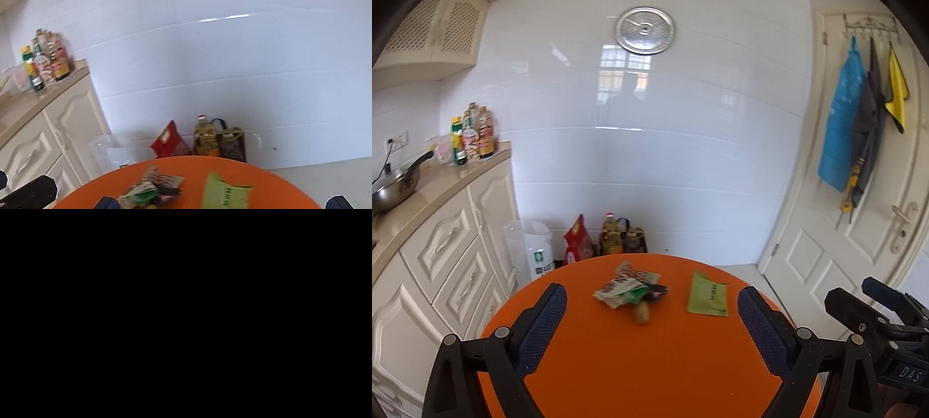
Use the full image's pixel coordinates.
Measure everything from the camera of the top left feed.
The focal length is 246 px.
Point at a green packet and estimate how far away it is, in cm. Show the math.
Location: (225, 200)
Edges: (202, 194), (248, 205)
Apparent size = √((248 − 202)² + (205 − 194)²) = 47 px
Real size ≈ 7.4 cm
Distance from the camera = focal length × real size / apparent size = 246 × 7.4 / 47 = 38.7 cm
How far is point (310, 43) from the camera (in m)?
1.059
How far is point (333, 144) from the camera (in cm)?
135.5
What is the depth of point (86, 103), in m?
1.147
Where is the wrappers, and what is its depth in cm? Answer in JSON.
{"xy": [151, 188], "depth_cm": 40.3}
